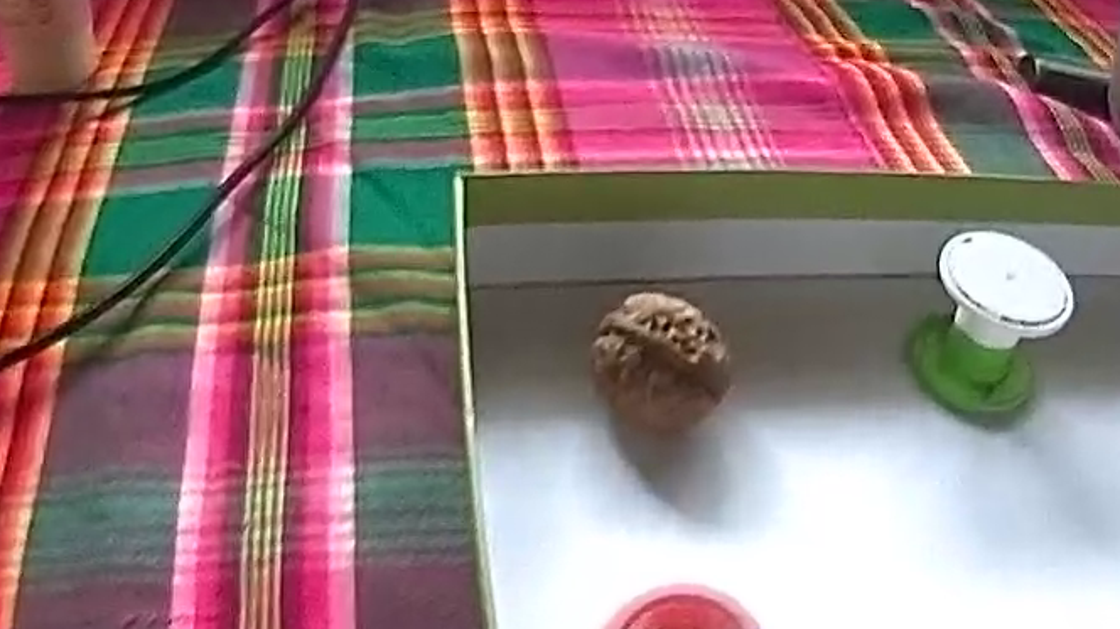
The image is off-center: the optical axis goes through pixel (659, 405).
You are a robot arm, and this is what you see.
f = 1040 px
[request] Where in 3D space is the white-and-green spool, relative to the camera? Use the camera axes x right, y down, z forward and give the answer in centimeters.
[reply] (7.7, -2.3, 23.8)
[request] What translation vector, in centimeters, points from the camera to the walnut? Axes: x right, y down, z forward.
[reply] (-0.1, -1.4, 21.9)
